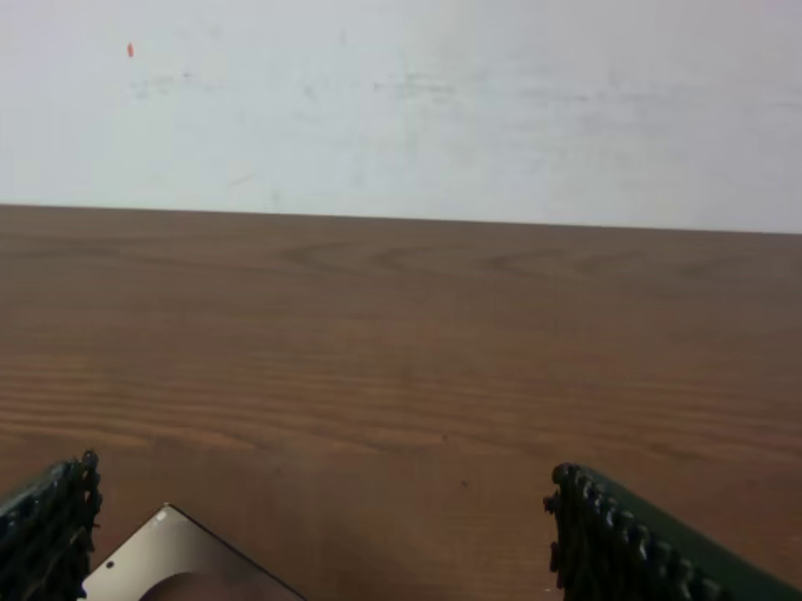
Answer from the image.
Compute the displacement from the fingertips to the phone at (176, 565) in the end-effector frame.

74 mm to the left, 145 mm down and 97 mm forward.

